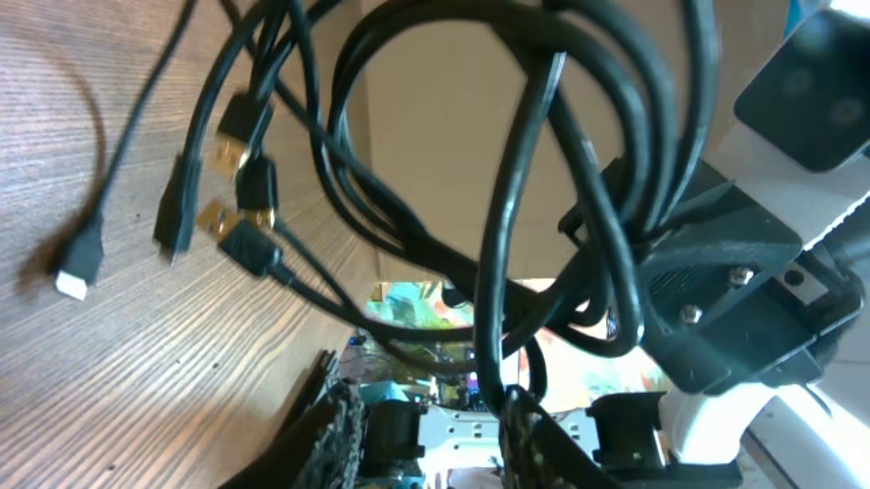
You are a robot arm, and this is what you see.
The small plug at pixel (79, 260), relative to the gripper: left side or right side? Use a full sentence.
To line up with the small plug at pixel (79, 260), the gripper must shift left.
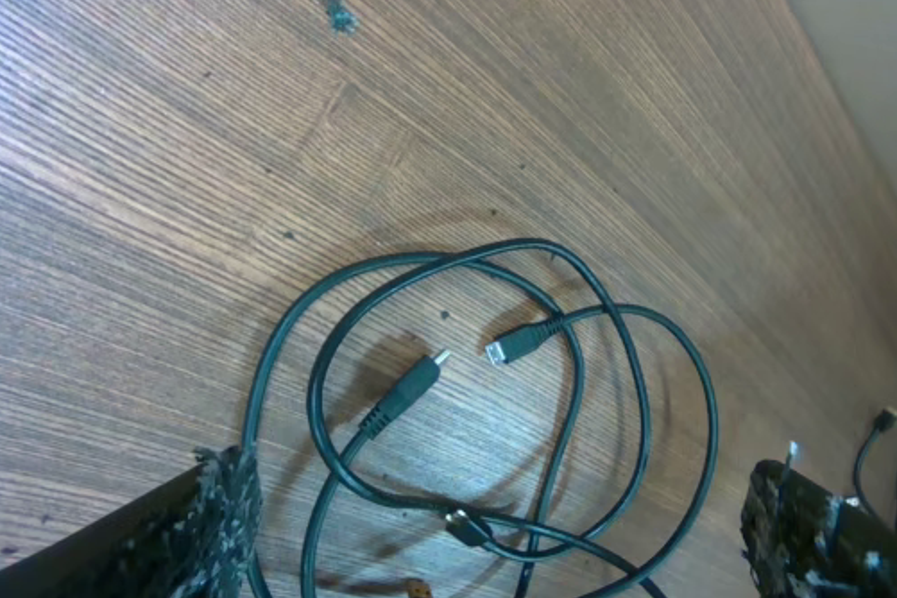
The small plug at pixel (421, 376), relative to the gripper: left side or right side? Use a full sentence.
To line up with the small plug at pixel (421, 376), the gripper must shift left.
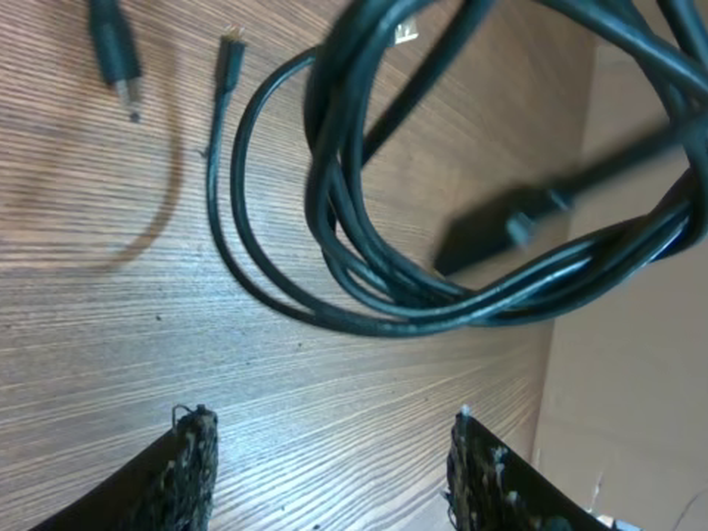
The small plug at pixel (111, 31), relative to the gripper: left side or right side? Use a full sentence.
To line up with the small plug at pixel (111, 31), the gripper must shift left.
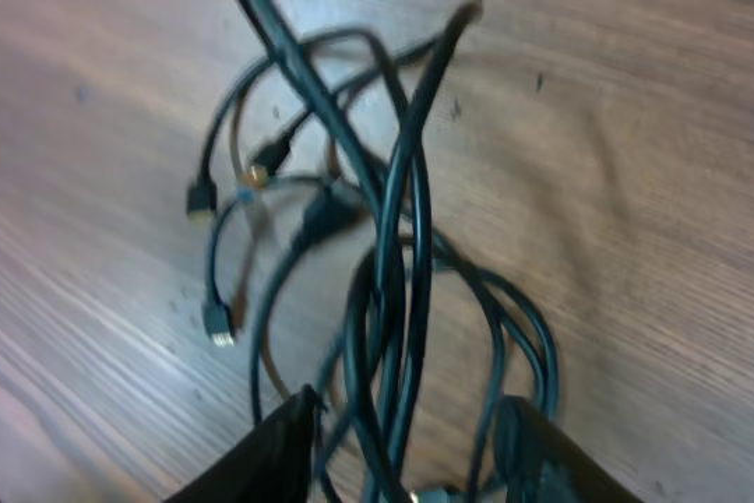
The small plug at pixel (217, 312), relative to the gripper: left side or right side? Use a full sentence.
To line up with the small plug at pixel (217, 312), the gripper must shift left.
